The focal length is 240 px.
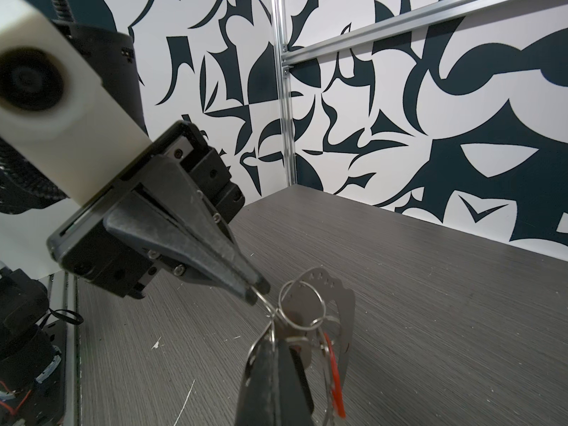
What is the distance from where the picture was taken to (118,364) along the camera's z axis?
342 millimetres

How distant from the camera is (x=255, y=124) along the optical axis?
0.81m

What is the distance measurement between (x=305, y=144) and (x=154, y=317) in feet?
2.15

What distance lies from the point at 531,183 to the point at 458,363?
35.9 centimetres

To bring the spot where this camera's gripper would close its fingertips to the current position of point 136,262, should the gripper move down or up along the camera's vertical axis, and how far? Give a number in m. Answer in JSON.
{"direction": "up", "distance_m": 0.024}

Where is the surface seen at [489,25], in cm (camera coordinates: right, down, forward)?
(35.6, -30.3, 42.7)

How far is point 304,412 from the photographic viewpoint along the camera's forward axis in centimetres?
6.1

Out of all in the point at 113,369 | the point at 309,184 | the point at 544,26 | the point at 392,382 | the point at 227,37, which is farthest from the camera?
the point at 309,184

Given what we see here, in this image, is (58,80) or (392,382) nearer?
(58,80)

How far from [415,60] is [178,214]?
24.03 inches

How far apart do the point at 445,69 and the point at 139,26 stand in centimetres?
68.0

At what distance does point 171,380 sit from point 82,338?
0.666 feet

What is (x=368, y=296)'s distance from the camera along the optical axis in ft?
1.33

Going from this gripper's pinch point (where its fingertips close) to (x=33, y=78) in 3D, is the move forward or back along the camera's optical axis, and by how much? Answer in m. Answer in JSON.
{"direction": "back", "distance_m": 0.017}

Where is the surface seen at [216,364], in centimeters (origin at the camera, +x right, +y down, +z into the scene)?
(-9.4, 19.7, 32.7)

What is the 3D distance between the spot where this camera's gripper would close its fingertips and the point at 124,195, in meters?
0.10

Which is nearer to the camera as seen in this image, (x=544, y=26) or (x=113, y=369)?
(x=113, y=369)

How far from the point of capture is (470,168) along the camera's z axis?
508 mm

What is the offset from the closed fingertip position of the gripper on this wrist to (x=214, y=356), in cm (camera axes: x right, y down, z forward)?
(-9.8, 14.1, 24.2)

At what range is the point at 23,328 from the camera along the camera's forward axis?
0.29m

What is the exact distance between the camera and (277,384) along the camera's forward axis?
0.227 feet

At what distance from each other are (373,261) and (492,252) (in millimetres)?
229

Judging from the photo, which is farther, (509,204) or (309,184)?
(309,184)

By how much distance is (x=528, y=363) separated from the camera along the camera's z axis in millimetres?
292

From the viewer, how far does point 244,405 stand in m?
0.06

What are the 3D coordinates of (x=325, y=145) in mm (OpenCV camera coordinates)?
(131, -203, 777)

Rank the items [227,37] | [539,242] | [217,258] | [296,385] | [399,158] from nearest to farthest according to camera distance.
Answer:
[296,385] < [217,258] < [539,242] < [399,158] < [227,37]
